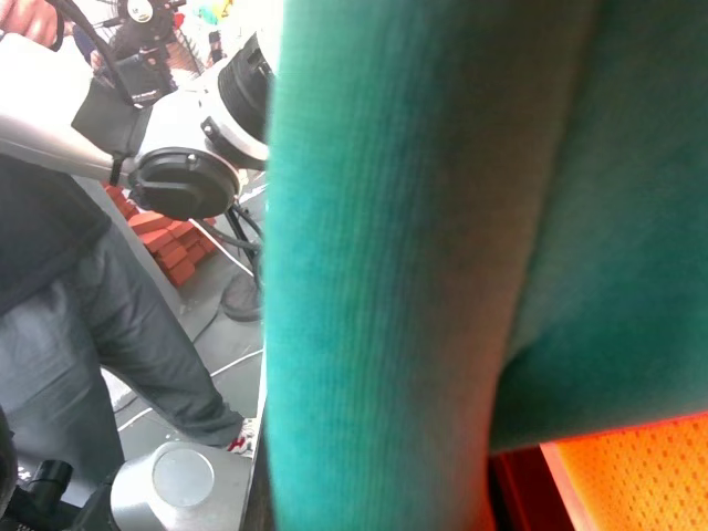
camera range to the point at (155, 496) ... 34.6 centimetres
the point at (132, 266) camera depth ... 71.4 centimetres
lens-to-point at (693, 351) distance ... 6.4 centimetres
the point at (693, 351)–the point at (705, 282) distance ... 1.1 centimetres
the point at (167, 172)-the point at (705, 282) closer to camera ... the point at (705, 282)
which farther the point at (651, 25) or the point at (51, 370) ... the point at (51, 370)
